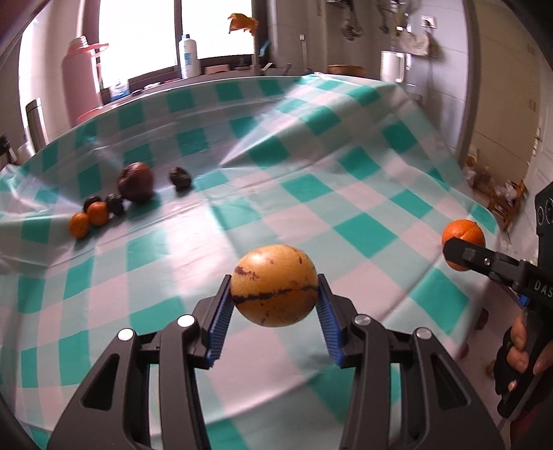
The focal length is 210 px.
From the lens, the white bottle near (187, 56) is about 0.71 meters away.
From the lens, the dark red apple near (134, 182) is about 0.26 meters away.
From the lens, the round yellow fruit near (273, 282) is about 0.09 meters away.
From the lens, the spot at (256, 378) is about 0.12 meters away.
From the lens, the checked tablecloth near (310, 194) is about 0.28 meters away.
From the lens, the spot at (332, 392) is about 0.11 meters away.
